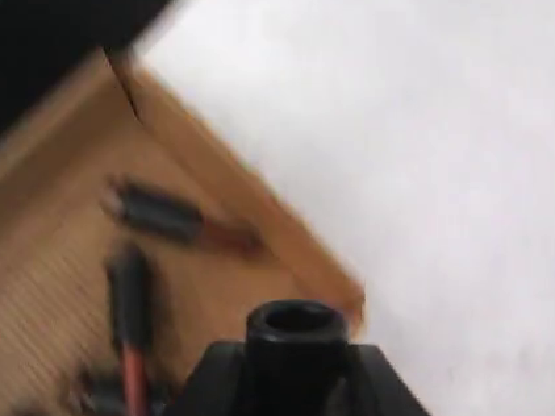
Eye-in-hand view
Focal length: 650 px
Question: When you look at this picture and think about how far things are from the camera, which would you say is nearer, the black sleeve at (x=295, y=407) or the spot at pixel (x=478, y=156)?
Answer: The black sleeve at (x=295, y=407)

Question: dist the spot at pixel (x=478, y=156) to the black sleeve at (x=295, y=407)?
Answer: About 24.8 centimetres

Question: please estimate depth for the spot at pixel (x=117, y=217)
Answer: About 30.3 centimetres

Question: Find the depth of the spot at pixel (x=172, y=154).
Answer: About 31.3 centimetres

Question: What distance separates the spot at pixel (x=117, y=217) from the spot at pixel (x=308, y=37)?
Answer: About 12.9 centimetres

Question: Straight-line distance, the spot at pixel (x=504, y=65) to the spot at pixel (x=396, y=94)?
Answer: About 5.8 centimetres

Question: Give me the depth of the spot at pixel (x=463, y=169).
Answer: About 32.2 centimetres

Question: What depth would a depth sensor at the camera report for the spot at pixel (x=308, y=37)?
Answer: About 32.6 centimetres

